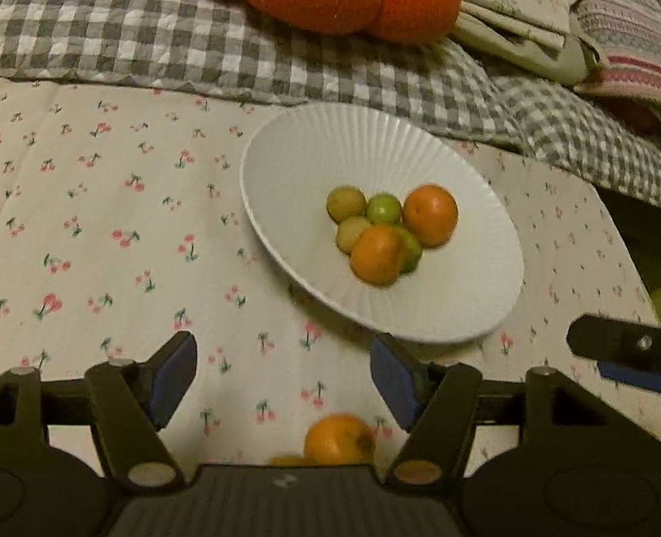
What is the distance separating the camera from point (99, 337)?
8.77 inches

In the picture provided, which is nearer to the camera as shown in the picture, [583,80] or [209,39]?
[209,39]

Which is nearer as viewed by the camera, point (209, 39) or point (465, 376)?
point (465, 376)

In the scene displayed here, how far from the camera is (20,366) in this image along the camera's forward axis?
19.3 centimetres

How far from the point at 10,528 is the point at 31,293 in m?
0.221

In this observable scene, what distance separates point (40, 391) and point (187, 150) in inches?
10.67

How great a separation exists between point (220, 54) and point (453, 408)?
1.203 ft

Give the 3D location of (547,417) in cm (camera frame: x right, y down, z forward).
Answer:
(4.2, 2.9, 7.6)

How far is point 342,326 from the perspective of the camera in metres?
0.284

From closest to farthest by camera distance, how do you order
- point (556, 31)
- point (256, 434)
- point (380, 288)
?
1. point (256, 434)
2. point (380, 288)
3. point (556, 31)

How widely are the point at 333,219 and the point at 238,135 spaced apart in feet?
0.362

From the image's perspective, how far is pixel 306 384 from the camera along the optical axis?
0.824 ft

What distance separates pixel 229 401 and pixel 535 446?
188mm

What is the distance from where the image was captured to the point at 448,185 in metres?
0.370

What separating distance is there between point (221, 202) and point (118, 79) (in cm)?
15.6

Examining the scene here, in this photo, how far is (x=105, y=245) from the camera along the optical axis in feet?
0.840

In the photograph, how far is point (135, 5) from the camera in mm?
329

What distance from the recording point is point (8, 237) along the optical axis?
229 millimetres

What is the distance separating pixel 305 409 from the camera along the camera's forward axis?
24.2 centimetres

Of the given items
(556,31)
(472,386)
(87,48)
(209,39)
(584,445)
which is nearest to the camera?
(584,445)

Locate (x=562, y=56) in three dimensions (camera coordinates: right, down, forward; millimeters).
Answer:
(362, -310, 565)

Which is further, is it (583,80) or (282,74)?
(583,80)

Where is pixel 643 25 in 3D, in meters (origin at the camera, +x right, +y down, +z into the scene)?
(0.571, -0.407, 0.569)
